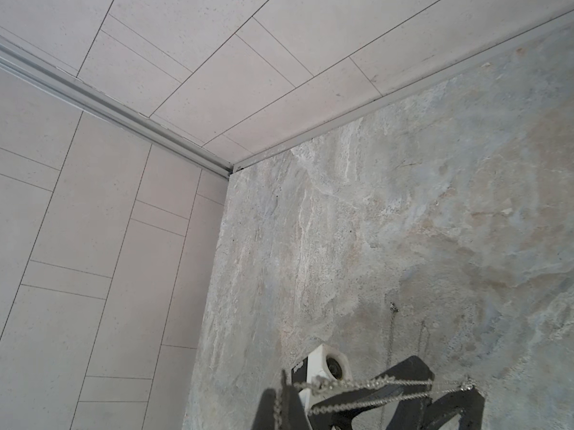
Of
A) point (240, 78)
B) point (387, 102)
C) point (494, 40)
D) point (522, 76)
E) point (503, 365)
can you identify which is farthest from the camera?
point (240, 78)

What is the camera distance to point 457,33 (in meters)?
0.385

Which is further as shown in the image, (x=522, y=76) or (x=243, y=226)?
(x=243, y=226)

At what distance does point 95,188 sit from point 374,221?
19.79 inches

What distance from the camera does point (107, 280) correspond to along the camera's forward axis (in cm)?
58.6

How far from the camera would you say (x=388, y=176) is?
1.383 ft

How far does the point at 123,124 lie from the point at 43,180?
171 mm

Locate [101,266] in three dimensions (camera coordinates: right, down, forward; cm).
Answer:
(-34.3, 8.9, 58.3)

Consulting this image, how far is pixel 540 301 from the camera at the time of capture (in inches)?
10.92

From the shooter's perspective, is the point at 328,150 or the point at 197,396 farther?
the point at 197,396

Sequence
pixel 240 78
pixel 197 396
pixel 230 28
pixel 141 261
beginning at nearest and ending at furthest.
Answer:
pixel 230 28 → pixel 240 78 → pixel 197 396 → pixel 141 261

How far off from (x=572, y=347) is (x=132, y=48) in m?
0.604

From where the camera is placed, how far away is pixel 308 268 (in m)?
0.476

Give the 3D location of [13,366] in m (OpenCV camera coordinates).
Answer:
(-0.427, 0.218, 0.483)

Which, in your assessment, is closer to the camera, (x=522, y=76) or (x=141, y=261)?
(x=522, y=76)

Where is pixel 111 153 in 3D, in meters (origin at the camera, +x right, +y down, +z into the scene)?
(-0.343, -0.111, 0.614)

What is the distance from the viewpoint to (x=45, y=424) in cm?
49.7

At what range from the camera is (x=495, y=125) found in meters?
0.346

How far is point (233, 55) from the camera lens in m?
0.463

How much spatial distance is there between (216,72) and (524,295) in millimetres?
468

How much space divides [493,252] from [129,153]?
0.625 m

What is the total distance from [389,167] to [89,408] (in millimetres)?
610

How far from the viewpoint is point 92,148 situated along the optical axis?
594mm
